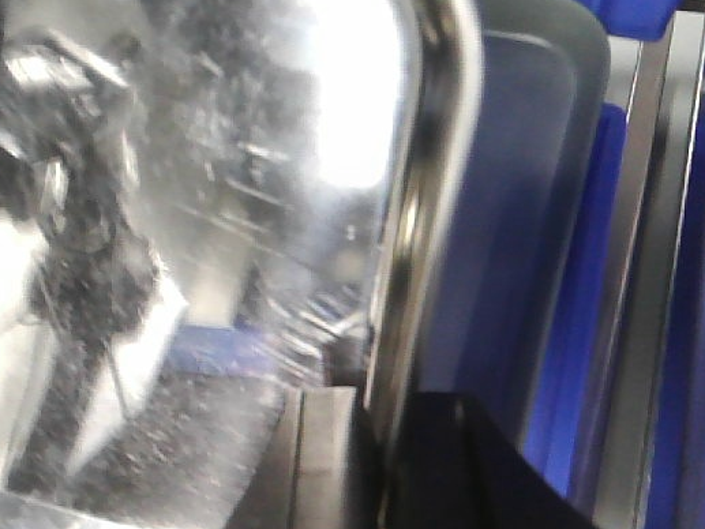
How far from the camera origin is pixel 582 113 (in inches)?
9.09

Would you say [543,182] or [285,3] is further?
[543,182]

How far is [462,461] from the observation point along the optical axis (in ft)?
0.30

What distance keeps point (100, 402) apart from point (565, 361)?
130mm

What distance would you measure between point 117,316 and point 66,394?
0.02 metres

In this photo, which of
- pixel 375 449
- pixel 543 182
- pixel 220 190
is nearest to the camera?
pixel 375 449

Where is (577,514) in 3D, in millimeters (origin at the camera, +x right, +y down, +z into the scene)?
(26, 29, 79)

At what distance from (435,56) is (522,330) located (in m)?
0.12

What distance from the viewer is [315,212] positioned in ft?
0.39

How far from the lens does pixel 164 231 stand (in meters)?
0.13

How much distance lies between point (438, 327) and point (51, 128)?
0.407 feet

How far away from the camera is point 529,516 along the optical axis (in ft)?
0.25

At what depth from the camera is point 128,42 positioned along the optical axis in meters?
0.13

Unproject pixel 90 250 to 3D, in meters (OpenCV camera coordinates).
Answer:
(-0.054, -0.003, 0.143)

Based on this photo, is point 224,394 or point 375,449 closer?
point 375,449

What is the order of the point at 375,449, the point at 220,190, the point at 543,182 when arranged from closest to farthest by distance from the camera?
the point at 375,449, the point at 220,190, the point at 543,182

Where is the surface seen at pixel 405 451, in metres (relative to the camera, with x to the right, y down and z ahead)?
(0.007, 0.026, 0.095)

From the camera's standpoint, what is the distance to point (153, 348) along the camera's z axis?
0.14 meters

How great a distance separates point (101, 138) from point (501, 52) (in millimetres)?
160

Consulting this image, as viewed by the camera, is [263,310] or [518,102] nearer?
[263,310]

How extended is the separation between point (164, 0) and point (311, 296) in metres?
0.06

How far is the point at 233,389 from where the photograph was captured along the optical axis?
0.14 meters

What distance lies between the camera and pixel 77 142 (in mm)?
139
